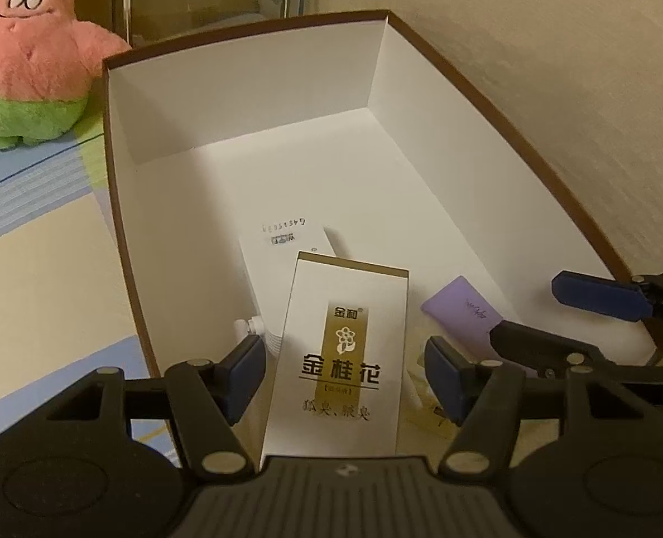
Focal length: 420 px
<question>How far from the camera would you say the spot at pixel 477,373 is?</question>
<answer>~104 millimetres.</answer>
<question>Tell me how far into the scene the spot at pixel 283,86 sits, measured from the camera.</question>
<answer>~341 millimetres.</answer>
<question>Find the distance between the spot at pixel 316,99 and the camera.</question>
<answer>~371 millimetres.</answer>
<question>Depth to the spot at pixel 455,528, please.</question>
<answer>~47 millimetres.</answer>
